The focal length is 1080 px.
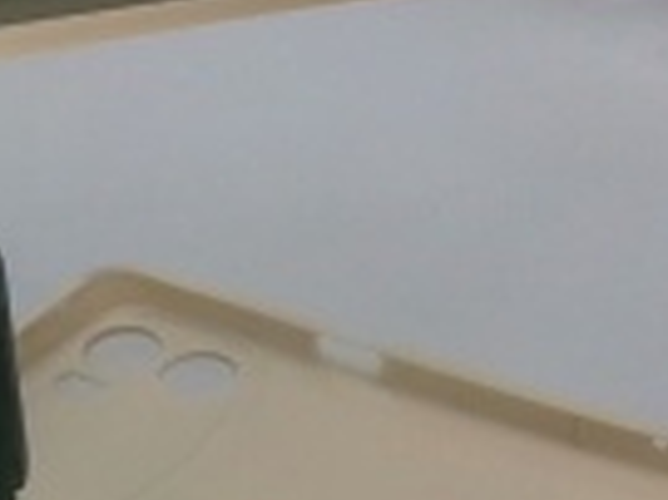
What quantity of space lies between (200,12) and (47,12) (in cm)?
113.9

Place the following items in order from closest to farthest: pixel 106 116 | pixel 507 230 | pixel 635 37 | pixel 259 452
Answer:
pixel 259 452 → pixel 507 230 → pixel 106 116 → pixel 635 37

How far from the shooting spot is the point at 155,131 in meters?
0.372

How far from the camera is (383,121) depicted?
388 millimetres

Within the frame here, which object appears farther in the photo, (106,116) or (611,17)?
(611,17)

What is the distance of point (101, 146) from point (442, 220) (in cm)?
11.8

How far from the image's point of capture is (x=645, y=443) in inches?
8.98

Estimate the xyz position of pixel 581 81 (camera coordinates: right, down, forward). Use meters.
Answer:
(0.100, -0.068, 0.427)

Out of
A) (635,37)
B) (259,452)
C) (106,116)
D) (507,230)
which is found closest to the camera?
(259,452)

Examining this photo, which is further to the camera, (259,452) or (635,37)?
(635,37)

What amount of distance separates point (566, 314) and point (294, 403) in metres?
0.081

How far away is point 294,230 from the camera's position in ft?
1.044

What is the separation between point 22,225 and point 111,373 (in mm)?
78

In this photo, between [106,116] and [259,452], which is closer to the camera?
[259,452]

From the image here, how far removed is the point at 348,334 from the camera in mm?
263

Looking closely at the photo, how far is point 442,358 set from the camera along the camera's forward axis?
25.1cm

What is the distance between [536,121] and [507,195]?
2.50 inches

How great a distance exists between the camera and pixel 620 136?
385mm

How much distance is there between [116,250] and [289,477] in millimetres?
105

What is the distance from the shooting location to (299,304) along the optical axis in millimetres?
284

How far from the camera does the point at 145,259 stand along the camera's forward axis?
0.301 meters

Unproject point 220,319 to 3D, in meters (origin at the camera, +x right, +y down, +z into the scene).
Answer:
(-0.028, 0.017, 0.271)

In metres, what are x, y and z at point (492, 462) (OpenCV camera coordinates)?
(0.035, 0.046, 0.233)
